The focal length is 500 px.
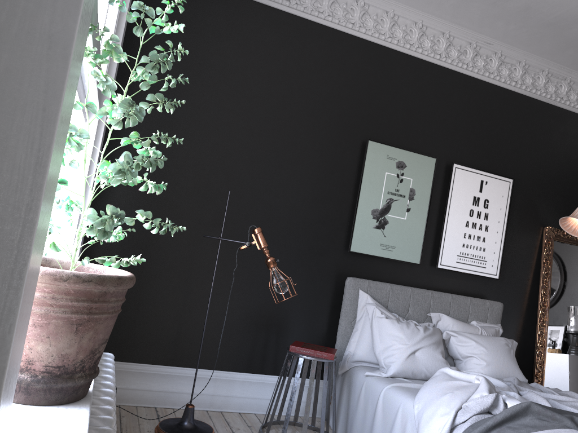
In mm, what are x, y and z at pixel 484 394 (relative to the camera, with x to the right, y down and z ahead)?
(1205, 1038, 3092)

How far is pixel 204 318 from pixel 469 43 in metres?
3.74

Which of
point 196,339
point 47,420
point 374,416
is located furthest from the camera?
point 196,339

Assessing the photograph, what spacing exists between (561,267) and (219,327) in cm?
377

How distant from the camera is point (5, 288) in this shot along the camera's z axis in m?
0.86

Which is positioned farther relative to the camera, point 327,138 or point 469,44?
point 469,44

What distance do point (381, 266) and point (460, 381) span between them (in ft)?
5.16

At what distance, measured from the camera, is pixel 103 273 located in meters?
1.50

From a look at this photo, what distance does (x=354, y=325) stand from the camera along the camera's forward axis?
449cm

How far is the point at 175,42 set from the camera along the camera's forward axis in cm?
413

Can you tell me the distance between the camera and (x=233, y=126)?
4.29m

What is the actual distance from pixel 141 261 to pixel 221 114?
2.97 m

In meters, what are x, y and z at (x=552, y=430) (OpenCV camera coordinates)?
(1.38, 1.07, 2.62)

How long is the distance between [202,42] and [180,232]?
5.27 ft

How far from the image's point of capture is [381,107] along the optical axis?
4.78 metres

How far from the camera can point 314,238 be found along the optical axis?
454 centimetres

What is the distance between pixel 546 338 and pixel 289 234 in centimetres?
303

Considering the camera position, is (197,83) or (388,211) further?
(388,211)

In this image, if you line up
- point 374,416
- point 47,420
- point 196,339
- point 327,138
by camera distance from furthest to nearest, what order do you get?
1. point 327,138
2. point 196,339
3. point 374,416
4. point 47,420

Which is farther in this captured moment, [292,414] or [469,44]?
[469,44]

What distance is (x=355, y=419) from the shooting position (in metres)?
3.93

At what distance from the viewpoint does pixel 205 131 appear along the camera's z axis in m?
4.21

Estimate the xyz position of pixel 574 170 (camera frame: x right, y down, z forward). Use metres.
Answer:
(3.19, -0.63, 5.59)
